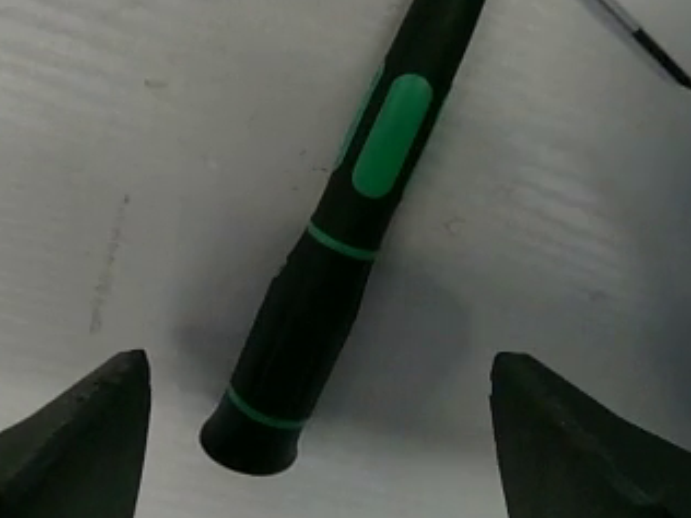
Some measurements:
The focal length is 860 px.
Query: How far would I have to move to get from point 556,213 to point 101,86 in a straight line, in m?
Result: Straight line: 0.083 metres.
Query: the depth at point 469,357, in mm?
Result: Maybe 169 millimetres.
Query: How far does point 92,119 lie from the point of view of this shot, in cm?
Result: Point 92,119 sits about 14.6 centimetres away.
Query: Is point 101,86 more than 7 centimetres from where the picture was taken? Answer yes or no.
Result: yes
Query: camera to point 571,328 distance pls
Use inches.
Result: Roughly 6.6 inches.
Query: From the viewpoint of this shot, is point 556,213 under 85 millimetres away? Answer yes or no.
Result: no
